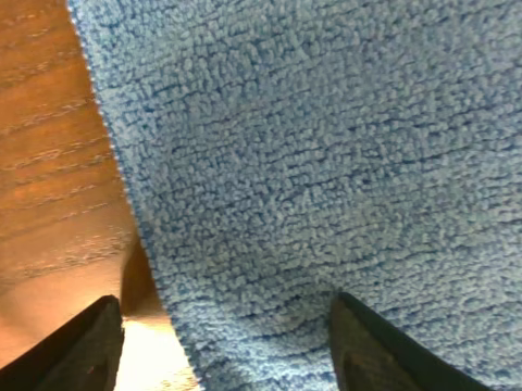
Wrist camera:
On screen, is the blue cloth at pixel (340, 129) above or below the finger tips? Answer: The blue cloth at pixel (340, 129) appears above the finger tips in the image.
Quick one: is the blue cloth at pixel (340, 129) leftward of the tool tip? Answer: No
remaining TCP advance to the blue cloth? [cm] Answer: Along where the gripper points, the separation between its tips and the blue cloth is 1.4 cm.
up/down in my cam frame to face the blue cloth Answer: To aim directly at the blue cloth, the end effector must shift, in its own camera frame, up.
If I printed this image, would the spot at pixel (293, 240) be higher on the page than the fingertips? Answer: Yes.
